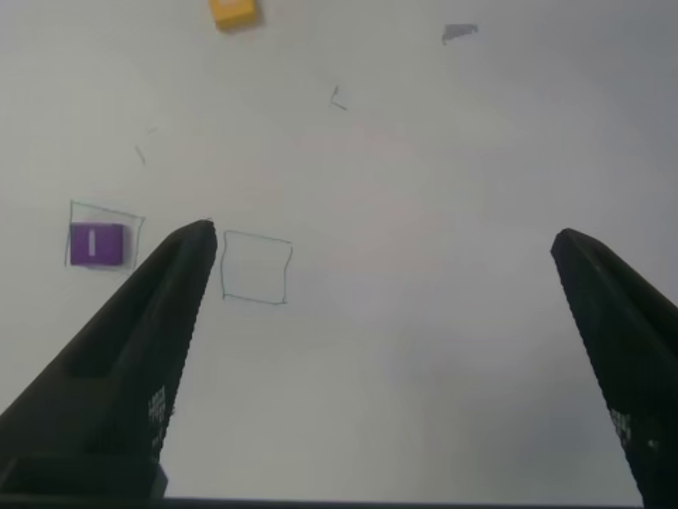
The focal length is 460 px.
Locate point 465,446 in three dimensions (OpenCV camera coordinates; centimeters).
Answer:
(9.9, 15.0, 35.5)

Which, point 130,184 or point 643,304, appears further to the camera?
point 130,184

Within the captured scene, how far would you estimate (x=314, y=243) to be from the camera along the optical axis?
34.3 centimetres

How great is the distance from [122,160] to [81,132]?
0.113 ft

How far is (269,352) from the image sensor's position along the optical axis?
34.4 centimetres

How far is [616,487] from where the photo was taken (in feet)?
1.184

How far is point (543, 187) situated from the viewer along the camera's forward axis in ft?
1.151

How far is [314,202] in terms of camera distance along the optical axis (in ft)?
1.122

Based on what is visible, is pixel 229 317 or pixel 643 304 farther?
pixel 229 317

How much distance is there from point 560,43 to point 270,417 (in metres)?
0.362

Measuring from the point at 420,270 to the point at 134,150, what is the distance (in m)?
0.227

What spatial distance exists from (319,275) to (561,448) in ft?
0.780

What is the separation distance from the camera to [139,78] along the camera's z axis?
33.1 cm

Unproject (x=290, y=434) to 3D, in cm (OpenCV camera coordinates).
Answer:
(-3.7, 13.7, 34.7)

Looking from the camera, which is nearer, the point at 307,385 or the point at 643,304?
the point at 643,304

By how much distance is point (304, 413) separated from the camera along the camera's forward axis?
347mm

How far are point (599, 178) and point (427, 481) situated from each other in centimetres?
27.2

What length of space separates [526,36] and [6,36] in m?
0.377

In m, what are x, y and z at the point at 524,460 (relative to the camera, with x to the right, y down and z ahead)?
(0.148, 0.163, 0.357)

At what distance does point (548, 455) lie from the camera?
0.358 metres

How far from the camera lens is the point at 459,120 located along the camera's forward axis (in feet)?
1.135
